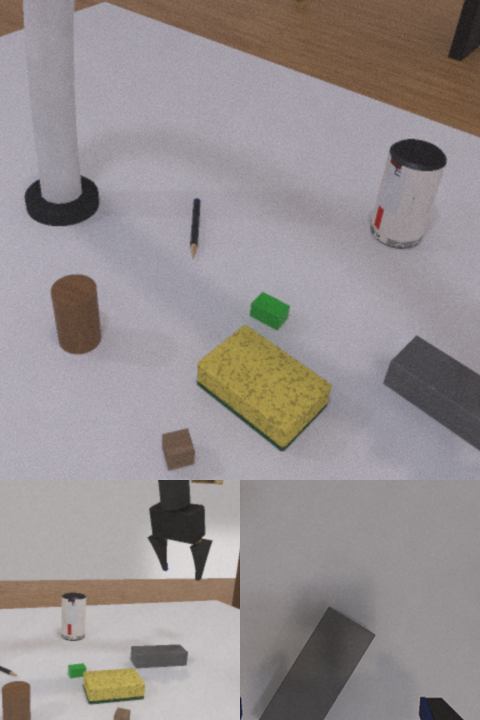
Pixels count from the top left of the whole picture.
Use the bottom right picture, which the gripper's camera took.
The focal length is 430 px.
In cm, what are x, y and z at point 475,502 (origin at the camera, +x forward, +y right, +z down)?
(41.3, 11.0, -9.3)

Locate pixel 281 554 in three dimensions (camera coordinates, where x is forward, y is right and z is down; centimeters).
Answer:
(41.4, -7.6, -4.5)

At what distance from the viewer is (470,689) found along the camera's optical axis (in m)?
0.403

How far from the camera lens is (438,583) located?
40.9 cm

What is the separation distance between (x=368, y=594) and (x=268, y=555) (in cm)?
10.5

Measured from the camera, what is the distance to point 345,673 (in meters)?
0.370

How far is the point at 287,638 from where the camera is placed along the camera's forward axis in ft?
1.341

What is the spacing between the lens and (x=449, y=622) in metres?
0.407

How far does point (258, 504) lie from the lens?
0.417m

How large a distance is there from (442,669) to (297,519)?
200 mm

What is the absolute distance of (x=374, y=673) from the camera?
405 mm

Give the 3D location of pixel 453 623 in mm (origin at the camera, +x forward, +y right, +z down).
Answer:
(407, 87, 22)

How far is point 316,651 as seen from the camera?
0.372 meters

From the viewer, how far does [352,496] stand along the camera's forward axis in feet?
1.364
